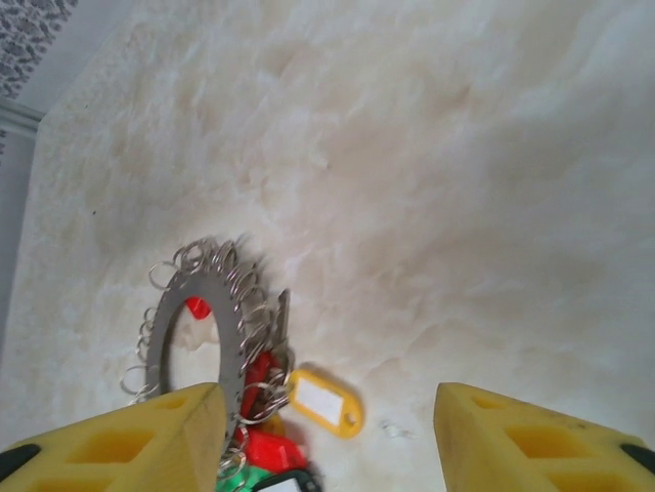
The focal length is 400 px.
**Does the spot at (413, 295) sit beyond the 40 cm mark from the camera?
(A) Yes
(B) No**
(B)

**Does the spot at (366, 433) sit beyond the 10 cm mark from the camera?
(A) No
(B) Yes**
(B)

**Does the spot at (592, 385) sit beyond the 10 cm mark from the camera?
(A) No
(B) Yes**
(B)

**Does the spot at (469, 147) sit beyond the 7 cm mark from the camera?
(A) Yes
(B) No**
(A)

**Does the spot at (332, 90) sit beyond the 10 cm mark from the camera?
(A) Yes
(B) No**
(A)

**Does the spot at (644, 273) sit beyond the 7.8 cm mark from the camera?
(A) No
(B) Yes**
(B)

